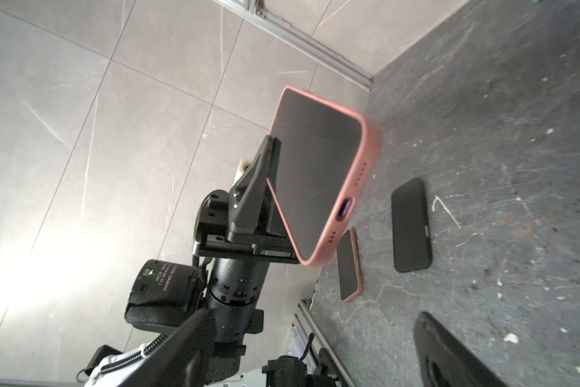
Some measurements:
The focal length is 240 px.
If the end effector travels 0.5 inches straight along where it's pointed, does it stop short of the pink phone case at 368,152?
Yes
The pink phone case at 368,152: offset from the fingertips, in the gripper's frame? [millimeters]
23 millimeters right, 57 millimeters up, 27 millimeters forward
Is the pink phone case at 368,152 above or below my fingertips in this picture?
Above
